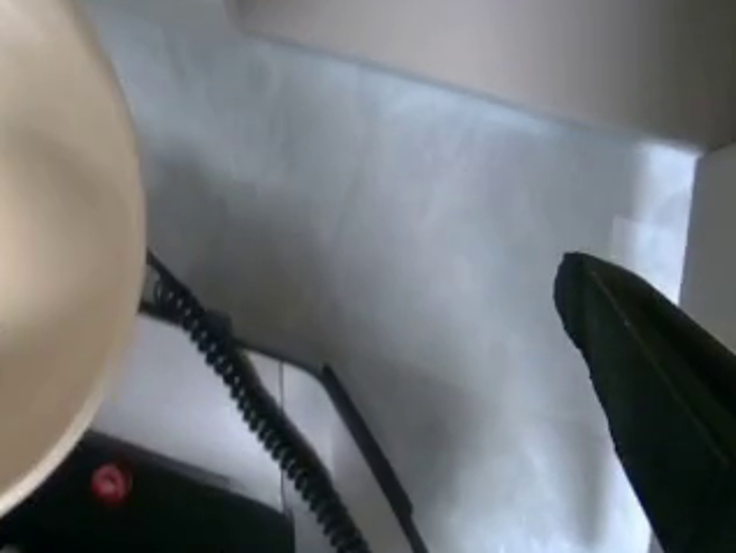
Out of the point at (393, 24) and the point at (400, 277), the one further from the camera is the point at (400, 277).
The straight-line distance between the point at (611, 514) and the point at (400, 277) is 29 cm.
Along the optical axis, the point at (433, 273) is offset behind the point at (159, 451) by 26 cm.
The estimated depth of the point at (326, 437) from the camera is 51 cm.
Taking the point at (720, 275) as the reference, the point at (611, 514) is farther away by 16 cm.
The Euclidean distance from the point at (159, 451) to the point at (433, 273) measures 35 cm.
